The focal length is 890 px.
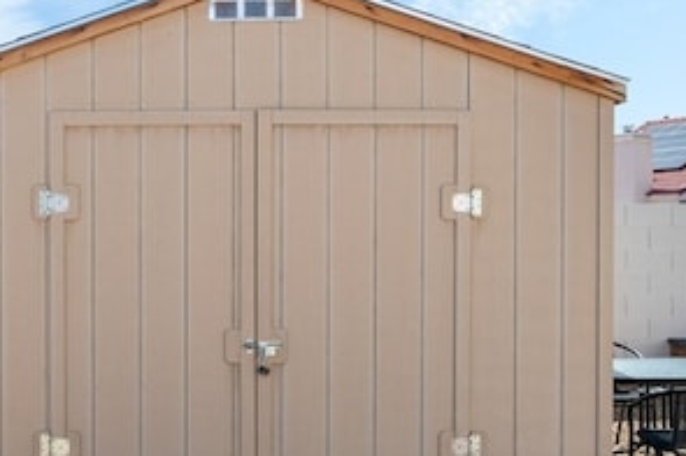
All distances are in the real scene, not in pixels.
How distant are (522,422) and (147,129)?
2.33 m

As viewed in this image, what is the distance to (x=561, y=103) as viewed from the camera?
14.6ft

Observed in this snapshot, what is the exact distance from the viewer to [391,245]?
14.4 ft

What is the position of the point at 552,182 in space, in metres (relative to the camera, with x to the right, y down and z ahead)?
(1.01, -0.22, 4.44)

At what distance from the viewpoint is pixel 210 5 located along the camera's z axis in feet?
14.4

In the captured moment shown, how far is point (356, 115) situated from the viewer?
4371 millimetres

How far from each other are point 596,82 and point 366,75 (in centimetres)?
111

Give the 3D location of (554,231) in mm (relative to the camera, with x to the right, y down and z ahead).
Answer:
(1027, 20, 4433)

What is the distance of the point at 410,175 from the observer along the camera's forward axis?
14.4ft

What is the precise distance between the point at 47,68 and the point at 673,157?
17.6m

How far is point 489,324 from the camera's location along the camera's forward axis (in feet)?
14.4

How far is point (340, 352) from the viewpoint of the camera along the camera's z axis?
4345 mm

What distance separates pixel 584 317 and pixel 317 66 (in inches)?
70.5

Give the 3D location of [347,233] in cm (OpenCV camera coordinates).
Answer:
(2, 3, 436)

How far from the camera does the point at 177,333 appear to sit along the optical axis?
169 inches

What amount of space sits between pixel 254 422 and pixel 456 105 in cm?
183

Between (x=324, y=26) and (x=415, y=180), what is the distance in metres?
0.87

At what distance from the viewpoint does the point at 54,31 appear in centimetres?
424
